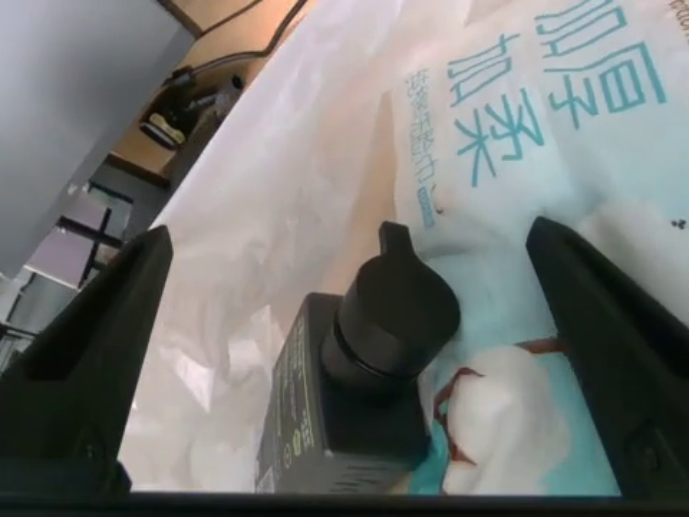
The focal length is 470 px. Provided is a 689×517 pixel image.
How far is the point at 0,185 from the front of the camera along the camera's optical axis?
1.850 feet

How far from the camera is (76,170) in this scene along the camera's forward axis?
527mm

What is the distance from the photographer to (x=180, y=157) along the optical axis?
647 millimetres

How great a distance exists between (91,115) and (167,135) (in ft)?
0.615

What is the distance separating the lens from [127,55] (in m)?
0.408

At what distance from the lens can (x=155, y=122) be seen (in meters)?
0.638

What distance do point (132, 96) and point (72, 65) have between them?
0.061 meters

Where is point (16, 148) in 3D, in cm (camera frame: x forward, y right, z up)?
(51.6, -37.9, 12.7)

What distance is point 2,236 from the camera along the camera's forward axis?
62.2 centimetres

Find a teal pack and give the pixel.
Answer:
[550, 158]

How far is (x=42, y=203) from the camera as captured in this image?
57.9 centimetres

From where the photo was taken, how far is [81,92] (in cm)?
44.4

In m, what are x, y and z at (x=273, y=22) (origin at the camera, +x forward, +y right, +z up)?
(0.498, -0.077, 0.253)

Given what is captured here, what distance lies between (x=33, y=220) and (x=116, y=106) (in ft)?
0.848
